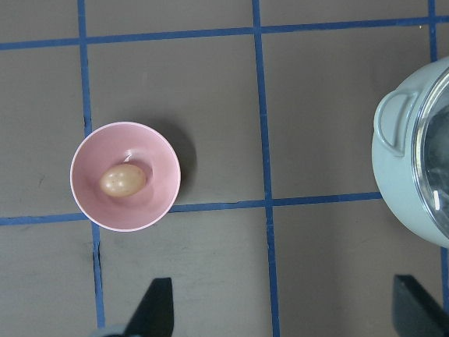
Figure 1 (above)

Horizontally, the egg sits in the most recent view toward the left.
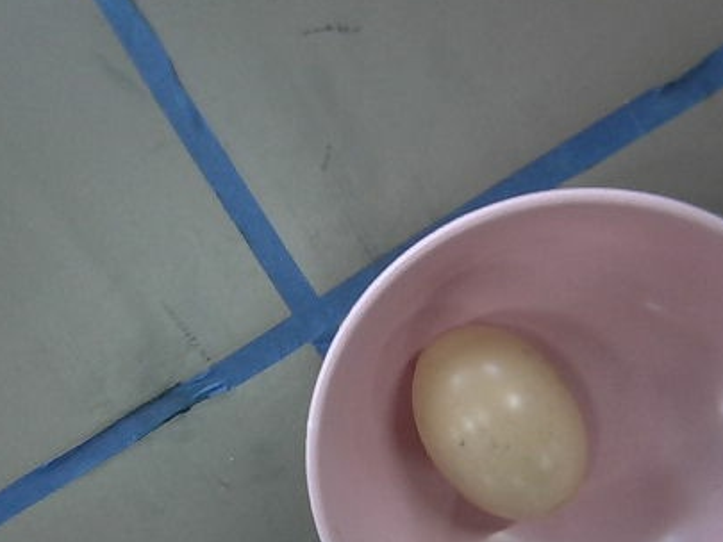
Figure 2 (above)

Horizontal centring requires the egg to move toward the left.
